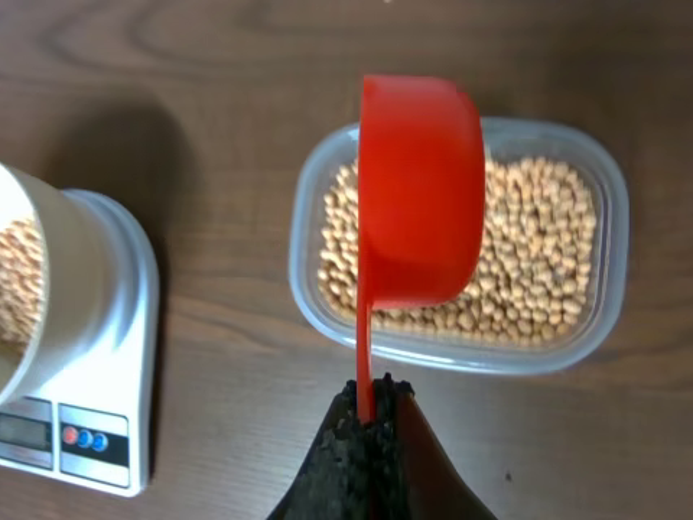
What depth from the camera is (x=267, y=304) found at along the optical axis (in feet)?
1.090

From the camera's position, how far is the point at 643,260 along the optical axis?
0.261 m

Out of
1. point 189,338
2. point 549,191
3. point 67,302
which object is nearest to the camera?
point 549,191

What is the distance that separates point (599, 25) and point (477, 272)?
172 mm

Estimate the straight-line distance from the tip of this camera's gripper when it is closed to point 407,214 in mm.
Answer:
45

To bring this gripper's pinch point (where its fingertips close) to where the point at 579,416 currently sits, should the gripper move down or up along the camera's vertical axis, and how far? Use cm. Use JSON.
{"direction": "down", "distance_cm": 5.7}

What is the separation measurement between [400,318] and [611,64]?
19.7 cm

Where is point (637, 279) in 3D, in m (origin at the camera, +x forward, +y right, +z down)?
(0.262, 0.166, 0.011)

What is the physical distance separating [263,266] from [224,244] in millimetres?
36

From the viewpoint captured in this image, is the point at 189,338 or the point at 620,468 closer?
the point at 620,468

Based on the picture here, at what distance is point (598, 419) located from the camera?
0.264 meters

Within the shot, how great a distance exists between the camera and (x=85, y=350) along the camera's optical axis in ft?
1.049

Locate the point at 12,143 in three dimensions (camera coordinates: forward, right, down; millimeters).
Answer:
(419, -296, -103)

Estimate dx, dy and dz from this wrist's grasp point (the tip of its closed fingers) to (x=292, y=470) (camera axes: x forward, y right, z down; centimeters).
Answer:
(22.6, -3.9, 10.9)

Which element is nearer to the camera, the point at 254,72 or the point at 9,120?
the point at 254,72

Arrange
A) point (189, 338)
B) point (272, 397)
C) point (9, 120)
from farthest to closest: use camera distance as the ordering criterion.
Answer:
point (9, 120), point (189, 338), point (272, 397)

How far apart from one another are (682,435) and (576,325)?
108mm

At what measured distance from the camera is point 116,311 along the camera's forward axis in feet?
1.072

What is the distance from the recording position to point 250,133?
343mm

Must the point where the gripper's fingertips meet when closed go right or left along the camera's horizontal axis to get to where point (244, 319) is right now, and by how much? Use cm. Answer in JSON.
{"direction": "left", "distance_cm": 7.5}

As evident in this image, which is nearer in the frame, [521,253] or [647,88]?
[521,253]

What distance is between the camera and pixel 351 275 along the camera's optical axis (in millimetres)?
257

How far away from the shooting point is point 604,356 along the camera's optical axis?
26.5 centimetres

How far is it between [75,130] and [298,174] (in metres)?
0.210

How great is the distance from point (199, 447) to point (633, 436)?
28.4 cm

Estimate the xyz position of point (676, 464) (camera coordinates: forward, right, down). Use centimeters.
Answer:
(25.1, 18.2, 11.2)

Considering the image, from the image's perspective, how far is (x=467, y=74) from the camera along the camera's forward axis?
29.7 centimetres
